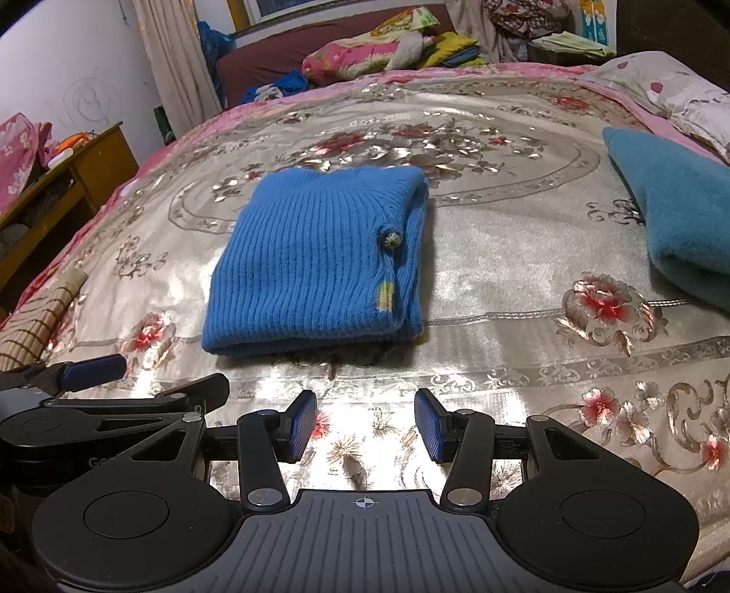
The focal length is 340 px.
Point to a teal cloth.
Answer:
(675, 215)

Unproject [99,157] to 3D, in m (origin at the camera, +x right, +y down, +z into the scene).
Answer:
(-1.197, -0.704, 1.049)

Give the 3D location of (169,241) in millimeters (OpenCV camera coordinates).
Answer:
(-272, -102, 408)

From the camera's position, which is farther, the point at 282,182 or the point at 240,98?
the point at 240,98

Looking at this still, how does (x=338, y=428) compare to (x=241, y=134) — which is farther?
(x=241, y=134)

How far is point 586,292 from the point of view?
0.743ft

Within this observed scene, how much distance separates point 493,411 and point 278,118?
855mm

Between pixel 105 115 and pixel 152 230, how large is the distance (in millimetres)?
2006

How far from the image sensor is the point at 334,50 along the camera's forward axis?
1425mm

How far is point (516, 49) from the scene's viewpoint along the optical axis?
137.0 centimetres

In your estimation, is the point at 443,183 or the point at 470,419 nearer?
the point at 470,419

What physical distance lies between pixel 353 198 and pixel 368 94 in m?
0.682

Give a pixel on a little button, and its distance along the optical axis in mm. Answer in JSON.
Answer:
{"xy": [390, 237], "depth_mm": 226}

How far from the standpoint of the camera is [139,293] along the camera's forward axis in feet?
1.132

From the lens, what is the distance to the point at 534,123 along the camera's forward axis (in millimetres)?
491

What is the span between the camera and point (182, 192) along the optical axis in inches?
21.20

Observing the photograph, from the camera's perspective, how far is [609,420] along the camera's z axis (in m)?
0.161

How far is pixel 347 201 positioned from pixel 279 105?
941 millimetres

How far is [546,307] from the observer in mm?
227
